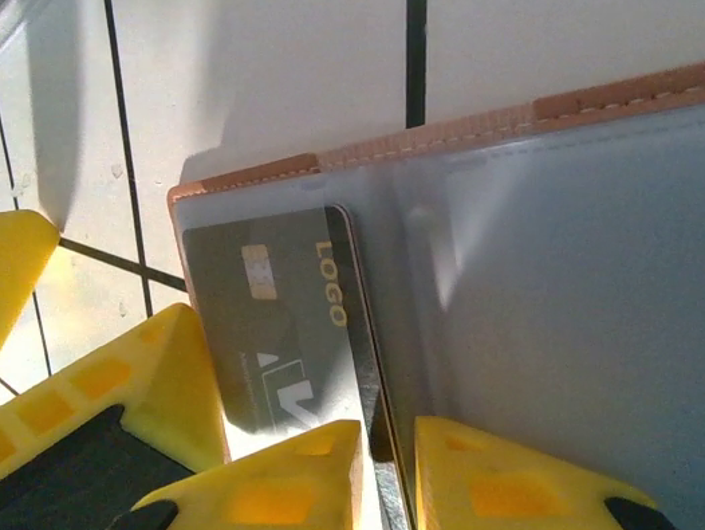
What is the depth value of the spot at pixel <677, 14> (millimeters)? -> ~60 millimeters
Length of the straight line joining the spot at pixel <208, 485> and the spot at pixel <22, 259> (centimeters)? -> ~16.1 centimeters
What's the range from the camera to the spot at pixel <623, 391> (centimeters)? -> ~7.1 centimeters
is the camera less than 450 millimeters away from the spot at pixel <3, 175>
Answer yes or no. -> Yes
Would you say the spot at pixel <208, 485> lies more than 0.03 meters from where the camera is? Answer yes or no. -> Yes
